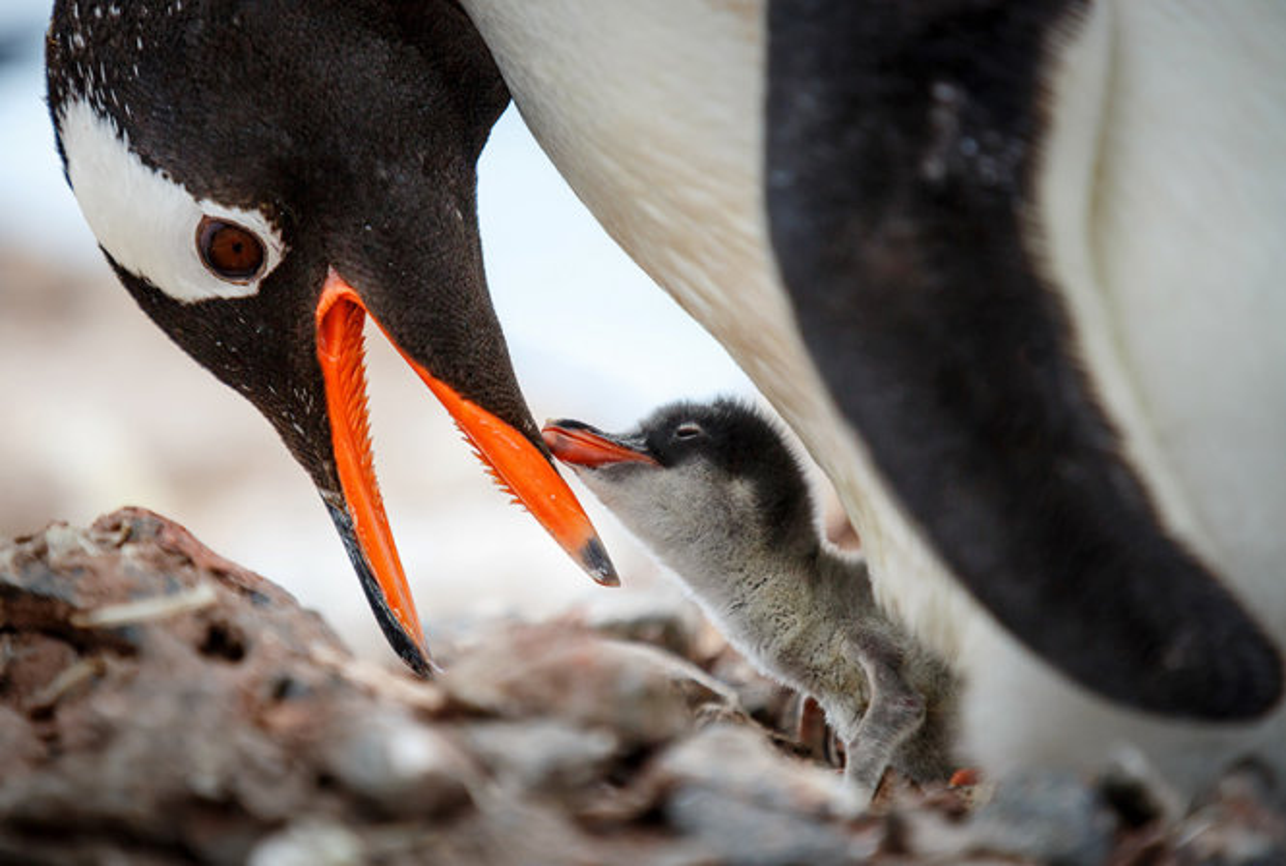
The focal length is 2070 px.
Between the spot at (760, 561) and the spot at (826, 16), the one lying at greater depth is the spot at (760, 561).
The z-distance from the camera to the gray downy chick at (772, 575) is 51.4cm.
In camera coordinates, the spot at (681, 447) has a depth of 53.5cm.
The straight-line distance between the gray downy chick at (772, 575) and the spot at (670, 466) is 4.1cm.
